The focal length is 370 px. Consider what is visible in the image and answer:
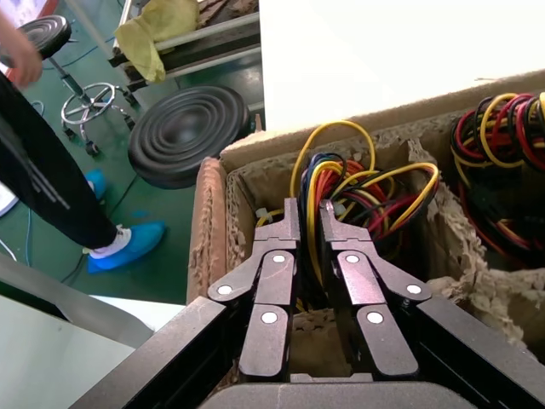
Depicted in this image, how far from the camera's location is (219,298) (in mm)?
97

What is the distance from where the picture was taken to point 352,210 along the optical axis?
18.3 centimetres

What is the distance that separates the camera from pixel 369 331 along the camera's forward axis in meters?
0.08

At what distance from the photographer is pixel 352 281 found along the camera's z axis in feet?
0.34

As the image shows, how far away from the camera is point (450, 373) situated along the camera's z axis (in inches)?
3.38

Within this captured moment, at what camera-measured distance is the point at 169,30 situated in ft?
4.25

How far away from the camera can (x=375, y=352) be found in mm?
78
